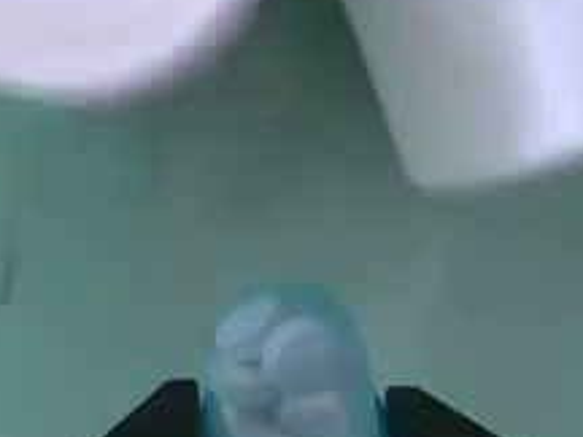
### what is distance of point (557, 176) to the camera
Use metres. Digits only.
0.161

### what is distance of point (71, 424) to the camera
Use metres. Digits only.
0.163

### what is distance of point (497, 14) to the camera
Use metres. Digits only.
0.112

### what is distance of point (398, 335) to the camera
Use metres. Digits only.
0.166

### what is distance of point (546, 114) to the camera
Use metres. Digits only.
0.115

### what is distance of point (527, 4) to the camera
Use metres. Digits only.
0.111

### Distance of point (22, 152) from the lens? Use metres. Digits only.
0.150

